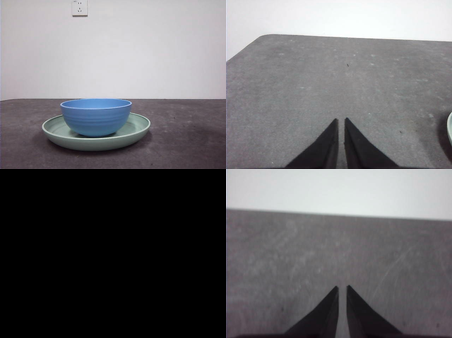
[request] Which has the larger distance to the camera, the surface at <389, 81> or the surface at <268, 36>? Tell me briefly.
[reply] The surface at <268, 36> is deeper.
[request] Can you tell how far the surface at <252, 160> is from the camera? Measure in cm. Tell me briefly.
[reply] Approximately 21.5 cm.
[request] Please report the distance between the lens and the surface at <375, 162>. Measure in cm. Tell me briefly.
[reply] 6.9 cm or so.
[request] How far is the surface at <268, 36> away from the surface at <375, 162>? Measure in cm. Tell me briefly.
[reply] I'd say 70.6 cm.
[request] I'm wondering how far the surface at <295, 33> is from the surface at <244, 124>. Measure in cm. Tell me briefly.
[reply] 50.1 cm
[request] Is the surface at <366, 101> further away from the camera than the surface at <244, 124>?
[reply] yes
